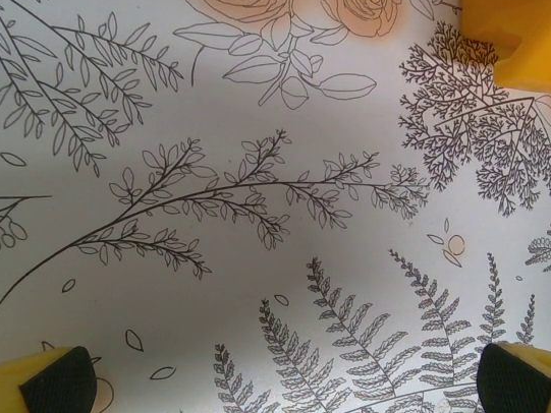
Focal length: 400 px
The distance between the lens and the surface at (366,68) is 0.130 m.
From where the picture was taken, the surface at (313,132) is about 0.124 m away.
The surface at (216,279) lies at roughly 0.113 m from the camera.
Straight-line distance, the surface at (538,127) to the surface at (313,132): 0.097 m.
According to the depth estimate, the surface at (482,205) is 0.145 m from the camera.
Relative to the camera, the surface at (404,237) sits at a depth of 0.134 m.
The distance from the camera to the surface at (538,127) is 0.155 m.
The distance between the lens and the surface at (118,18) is 0.106 m.
